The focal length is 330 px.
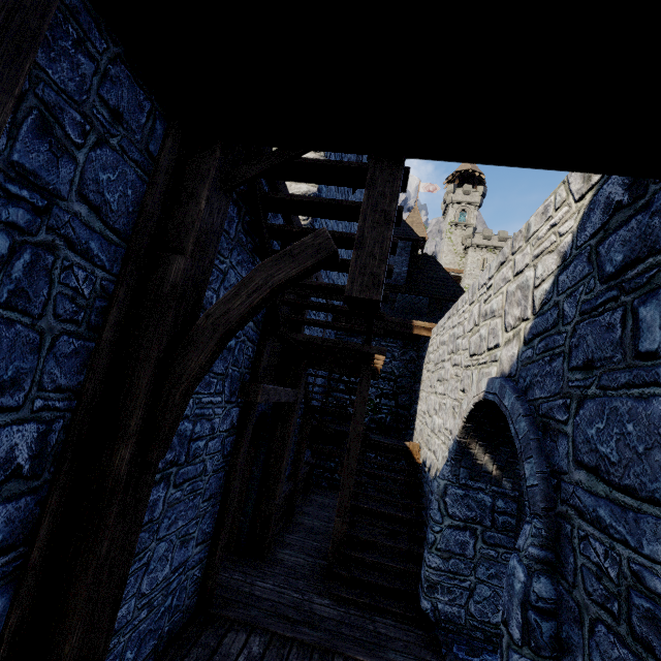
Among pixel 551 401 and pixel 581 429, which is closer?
pixel 581 429

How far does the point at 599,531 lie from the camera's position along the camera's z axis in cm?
217

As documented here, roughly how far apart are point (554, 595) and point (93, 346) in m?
3.72

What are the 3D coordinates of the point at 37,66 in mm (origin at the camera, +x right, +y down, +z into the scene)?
(-1365, -1230, 1541)

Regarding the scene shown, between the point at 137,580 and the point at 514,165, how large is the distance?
4.72 m

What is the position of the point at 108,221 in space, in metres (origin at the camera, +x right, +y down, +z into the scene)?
(-1.38, -0.68, 2.05)

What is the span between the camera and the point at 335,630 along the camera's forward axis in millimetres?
4793

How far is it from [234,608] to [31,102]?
608cm

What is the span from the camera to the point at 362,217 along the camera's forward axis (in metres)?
2.31

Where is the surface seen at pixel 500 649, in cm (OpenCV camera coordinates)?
(137, 257, 267)

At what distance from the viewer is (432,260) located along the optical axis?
61.8ft

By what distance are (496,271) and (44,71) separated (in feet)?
17.8

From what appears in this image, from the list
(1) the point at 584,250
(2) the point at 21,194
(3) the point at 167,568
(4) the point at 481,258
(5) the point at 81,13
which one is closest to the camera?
(2) the point at 21,194

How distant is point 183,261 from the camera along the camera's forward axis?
2.36 metres

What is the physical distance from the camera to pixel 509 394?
146 inches

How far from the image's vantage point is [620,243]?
244 centimetres

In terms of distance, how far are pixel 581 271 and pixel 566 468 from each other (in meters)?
1.66

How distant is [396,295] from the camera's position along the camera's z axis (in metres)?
17.2

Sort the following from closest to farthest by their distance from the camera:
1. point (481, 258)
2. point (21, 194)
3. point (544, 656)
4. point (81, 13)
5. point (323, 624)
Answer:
point (21, 194)
point (81, 13)
point (544, 656)
point (323, 624)
point (481, 258)

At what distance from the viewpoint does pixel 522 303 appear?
4027mm

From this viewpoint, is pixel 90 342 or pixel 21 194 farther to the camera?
pixel 90 342

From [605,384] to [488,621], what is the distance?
5.01 m

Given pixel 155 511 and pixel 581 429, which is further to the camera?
pixel 155 511
